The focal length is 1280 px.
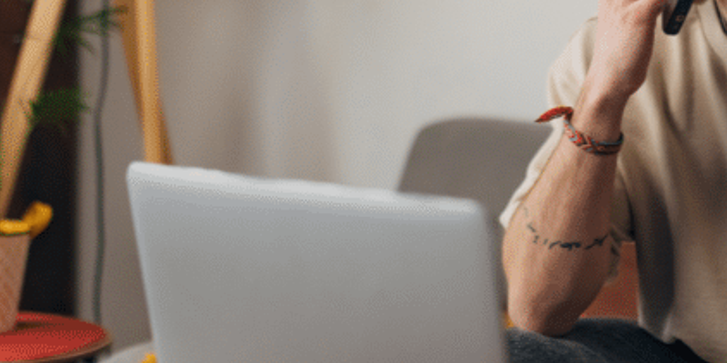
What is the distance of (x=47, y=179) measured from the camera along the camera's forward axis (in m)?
3.03

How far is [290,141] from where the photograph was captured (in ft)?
9.15

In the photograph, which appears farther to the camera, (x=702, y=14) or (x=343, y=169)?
(x=343, y=169)

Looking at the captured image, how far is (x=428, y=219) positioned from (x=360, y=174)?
6.78ft

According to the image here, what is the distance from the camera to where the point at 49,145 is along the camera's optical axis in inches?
119

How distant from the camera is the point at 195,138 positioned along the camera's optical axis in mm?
2939

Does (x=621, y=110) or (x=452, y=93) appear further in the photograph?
(x=452, y=93)

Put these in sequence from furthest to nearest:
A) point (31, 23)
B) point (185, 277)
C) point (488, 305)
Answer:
point (31, 23)
point (185, 277)
point (488, 305)

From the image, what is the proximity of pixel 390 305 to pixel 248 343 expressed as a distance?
0.43ft

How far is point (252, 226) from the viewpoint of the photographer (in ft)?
2.44

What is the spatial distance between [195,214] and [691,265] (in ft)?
2.53

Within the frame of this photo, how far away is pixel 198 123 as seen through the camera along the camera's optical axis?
9.61 ft

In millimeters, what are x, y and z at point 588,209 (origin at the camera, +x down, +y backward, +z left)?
(29, -1314, -234)

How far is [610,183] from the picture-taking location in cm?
132

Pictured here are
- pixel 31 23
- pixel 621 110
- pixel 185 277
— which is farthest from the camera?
pixel 31 23

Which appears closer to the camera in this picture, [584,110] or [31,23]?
[584,110]

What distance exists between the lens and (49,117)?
2252 mm

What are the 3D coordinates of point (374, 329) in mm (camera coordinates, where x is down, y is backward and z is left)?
(79, -688, -6)

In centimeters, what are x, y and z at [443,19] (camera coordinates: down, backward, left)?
(-33, -255, -16)

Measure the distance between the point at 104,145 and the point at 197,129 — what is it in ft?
0.93

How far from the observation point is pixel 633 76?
4.21 ft

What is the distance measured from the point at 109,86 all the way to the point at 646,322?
1911 millimetres

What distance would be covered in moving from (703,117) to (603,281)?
0.74 feet
